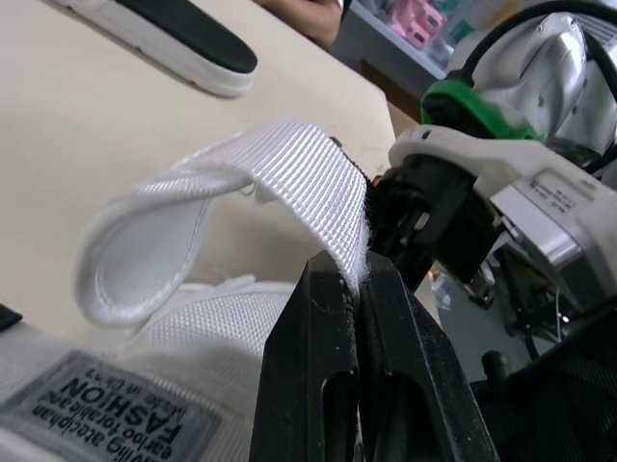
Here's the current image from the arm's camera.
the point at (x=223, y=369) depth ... 10 cm
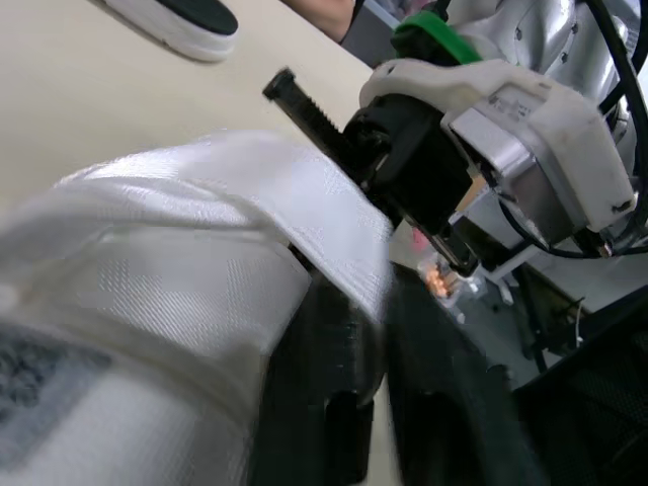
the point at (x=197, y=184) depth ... 9 cm
